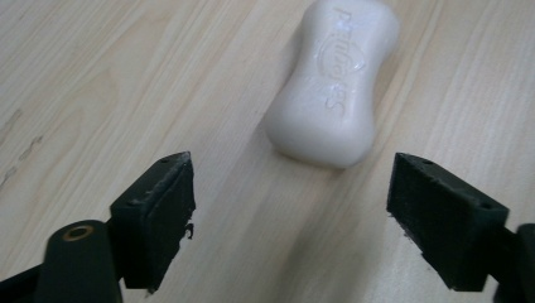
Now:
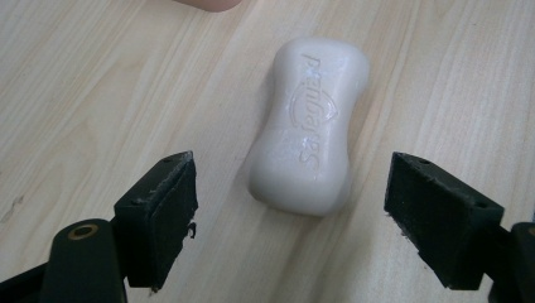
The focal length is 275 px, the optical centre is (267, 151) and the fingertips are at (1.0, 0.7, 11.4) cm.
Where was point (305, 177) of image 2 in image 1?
[330, 123]
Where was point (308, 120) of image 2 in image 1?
[336, 70]
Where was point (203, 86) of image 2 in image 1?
[228, 43]
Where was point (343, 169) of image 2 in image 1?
[368, 121]
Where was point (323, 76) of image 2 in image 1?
[354, 29]
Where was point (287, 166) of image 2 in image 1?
[312, 111]
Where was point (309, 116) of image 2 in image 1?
[337, 66]
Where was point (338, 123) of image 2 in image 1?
[366, 74]
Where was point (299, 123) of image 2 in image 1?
[327, 71]
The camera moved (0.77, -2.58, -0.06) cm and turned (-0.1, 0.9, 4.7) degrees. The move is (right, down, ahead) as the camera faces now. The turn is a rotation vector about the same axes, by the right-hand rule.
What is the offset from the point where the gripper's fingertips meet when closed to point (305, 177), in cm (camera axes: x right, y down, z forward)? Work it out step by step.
Same point in image 1: (330, 123)
Lens distortion: small
With the camera's turn undone = (330, 123) rotated by (0.1, -0.9, -4.7) degrees = (323, 118)
Parallax in y = 118 − 177 = -59 px
Pixels from centre = 118 − 151 = -33 px
Depth = (focal length × move down − pixels from centre × move ahead) / parallax = (275 × (-2.58) − (-33) × (-0.06)) / (-59) = (-709.5 − 1.98) / (-59) = -711.48 / (-59) = 12.1 cm
Right of the camera = (x − centre x) × depth / focal length = (305 − 267) × 12.1 / 275 = 1.7 cm
Down from the camera = (y − centre y) × depth / focal length = (177 − 151) × 12.1 / 275 = 1.1 cm
Offset = (right, down, depth) − fingertips = (1.7, 1.1, 12.1) − (1.0, 0.7, 11.4) = (0.7, 0.4, 0.7) cm
Would closing now pinch that exact spot? maybe
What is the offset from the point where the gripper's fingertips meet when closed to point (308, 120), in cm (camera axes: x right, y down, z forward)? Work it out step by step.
Same point in image 1: (336, 70)
Lens distortion: small
With the camera's turn undone = (336, 70) rotated by (0.1, -0.9, -4.7) degrees = (325, 65)
Parallax in y = 65 − 120 = -55 px
Pixels from centre = 65 − 151 = -86 px
Depth = (focal length × move down − pixels from centre × move ahead) / parallax = (275 × (-2.58) − (-86) × (-0.06)) / (-55) = (-709.5 − 5.16) / (-55) = -714.66 / (-55) = 13.0 cm
Right of the camera = (x − centre x) × depth / focal length = (308 − 267) × 13.0 / 275 = 1.9 cm
Down from the camera = (y − centre y) × depth / focal length = (120 − 151) × 13.0 / 275 = -1.5 cm
Offset = (right, down, depth) − fingertips = (1.9, -1.5, 13.0) − (1.0, 0.7, 11.4) = (0.9, -2.2, 1.6) cm
Would closing now pinch that exact spot? no
